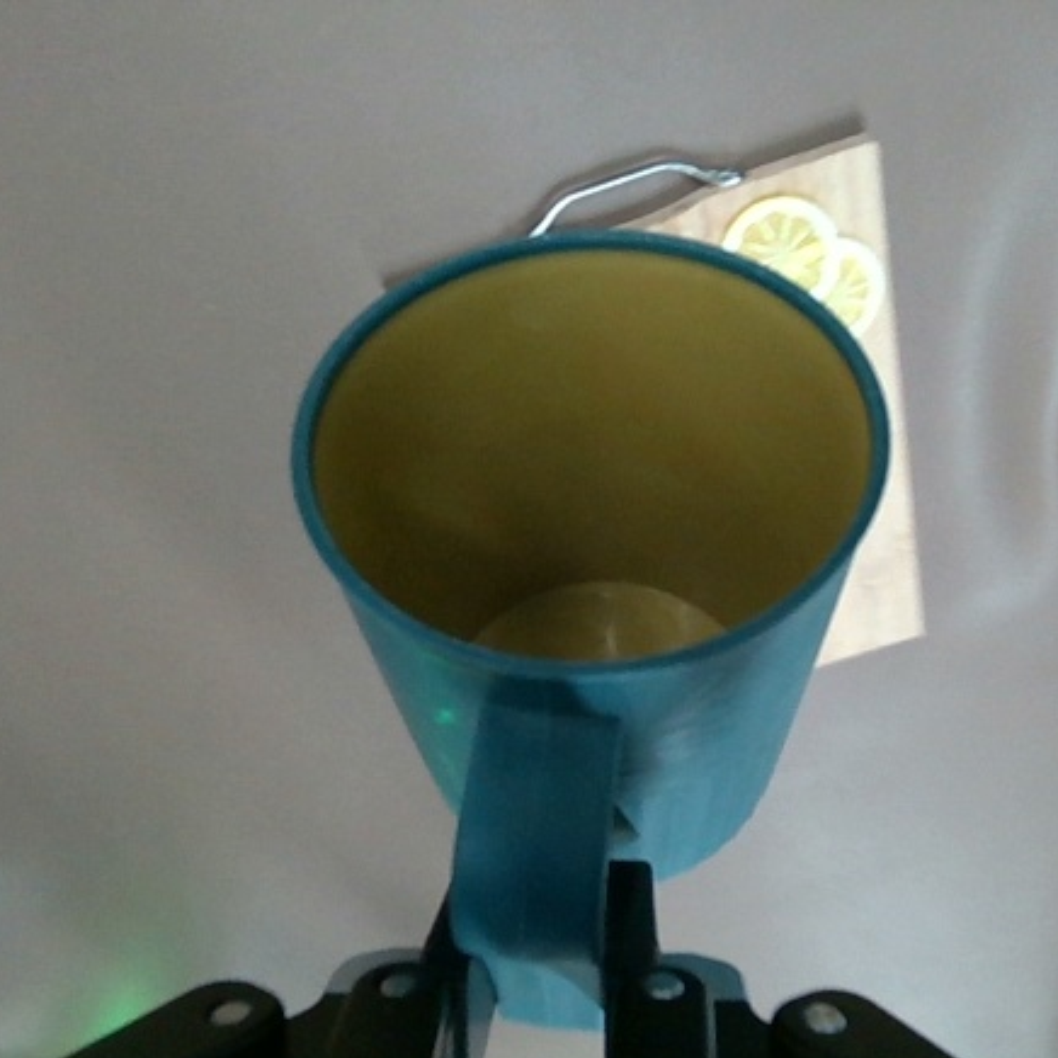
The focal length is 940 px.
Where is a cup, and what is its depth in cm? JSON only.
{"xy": [590, 454], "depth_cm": 18.5}
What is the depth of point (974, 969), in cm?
99.5
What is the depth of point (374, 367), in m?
0.15
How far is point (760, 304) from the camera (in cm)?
14.6
